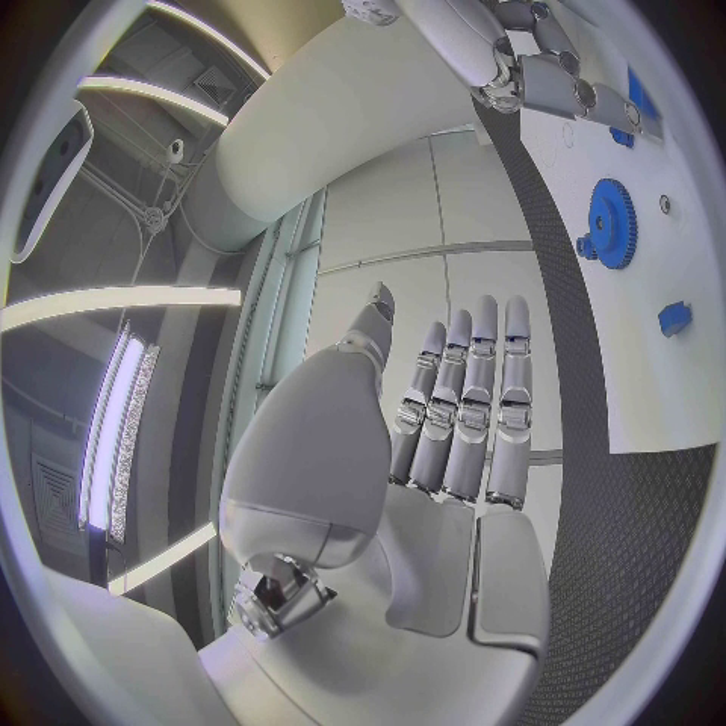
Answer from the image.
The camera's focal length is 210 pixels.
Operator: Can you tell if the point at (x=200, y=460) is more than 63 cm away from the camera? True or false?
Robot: true
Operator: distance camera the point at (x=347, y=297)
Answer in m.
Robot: Estimated at 1.171 m.
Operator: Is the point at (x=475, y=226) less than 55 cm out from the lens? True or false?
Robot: false
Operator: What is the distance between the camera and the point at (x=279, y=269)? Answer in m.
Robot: It's about 1.935 m away.
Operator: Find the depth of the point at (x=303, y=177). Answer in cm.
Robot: 113.8 cm, roughly.
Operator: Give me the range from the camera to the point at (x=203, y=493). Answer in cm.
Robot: Roughly 133.0 cm from the viewpoint.
